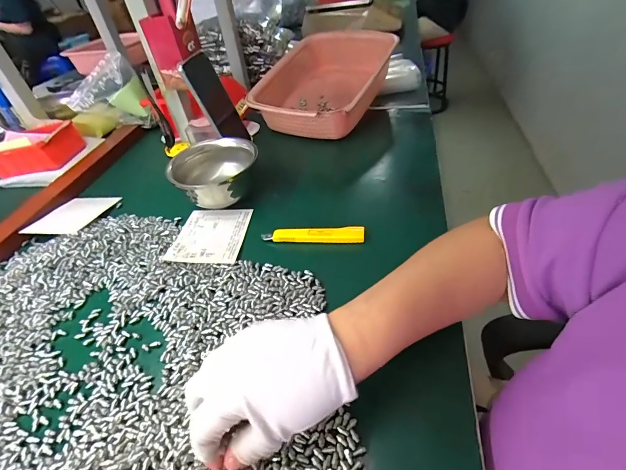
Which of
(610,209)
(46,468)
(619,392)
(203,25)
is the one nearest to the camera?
(619,392)

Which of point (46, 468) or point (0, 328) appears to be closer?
point (46, 468)

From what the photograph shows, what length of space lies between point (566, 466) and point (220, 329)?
0.282m

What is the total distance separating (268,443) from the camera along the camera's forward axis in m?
0.221

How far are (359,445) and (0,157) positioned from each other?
2.379 feet

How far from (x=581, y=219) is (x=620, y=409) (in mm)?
129

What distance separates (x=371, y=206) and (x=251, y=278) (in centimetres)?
18.8

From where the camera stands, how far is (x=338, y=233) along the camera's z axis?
0.412m

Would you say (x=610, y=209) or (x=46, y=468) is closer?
(x=610, y=209)

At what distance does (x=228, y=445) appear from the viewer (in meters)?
0.232

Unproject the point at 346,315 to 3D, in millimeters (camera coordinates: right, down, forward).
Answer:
(25, 58, 245)

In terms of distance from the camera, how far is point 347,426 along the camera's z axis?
10.23 inches

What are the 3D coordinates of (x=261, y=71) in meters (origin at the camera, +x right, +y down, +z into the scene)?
(-0.127, -0.405, 0.835)

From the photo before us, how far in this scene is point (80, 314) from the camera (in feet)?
1.242

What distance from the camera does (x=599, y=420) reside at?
0.619ft

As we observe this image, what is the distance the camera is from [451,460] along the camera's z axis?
24.3 cm

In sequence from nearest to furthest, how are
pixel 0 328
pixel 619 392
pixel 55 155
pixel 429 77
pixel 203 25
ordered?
pixel 619 392, pixel 0 328, pixel 55 155, pixel 203 25, pixel 429 77

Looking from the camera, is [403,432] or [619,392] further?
[403,432]

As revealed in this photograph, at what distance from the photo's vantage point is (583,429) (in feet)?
0.632

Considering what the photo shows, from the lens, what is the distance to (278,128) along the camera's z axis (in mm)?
628

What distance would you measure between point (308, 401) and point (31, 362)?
0.993ft

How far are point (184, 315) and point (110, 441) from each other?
120mm

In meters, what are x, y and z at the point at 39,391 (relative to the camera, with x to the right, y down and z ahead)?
(-0.255, 0.145, 0.313)
